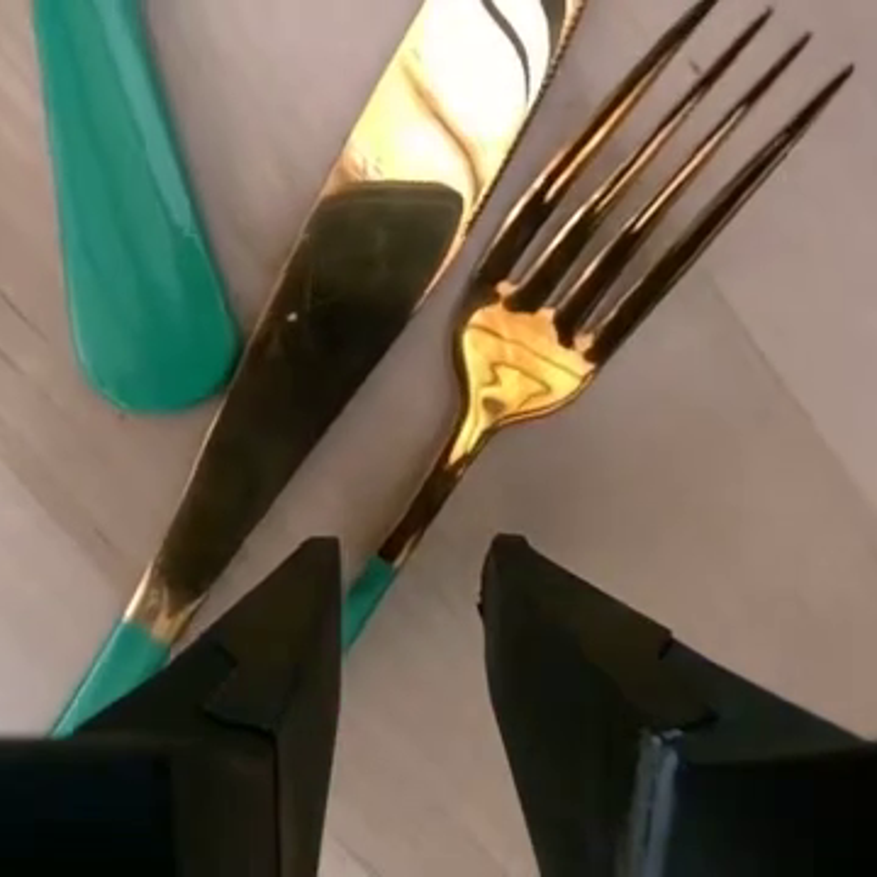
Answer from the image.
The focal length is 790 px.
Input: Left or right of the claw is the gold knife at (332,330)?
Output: left
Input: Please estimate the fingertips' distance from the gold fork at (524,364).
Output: 3 cm
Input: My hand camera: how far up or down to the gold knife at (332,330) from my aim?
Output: 3 cm up
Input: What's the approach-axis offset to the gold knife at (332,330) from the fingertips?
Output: 1 cm
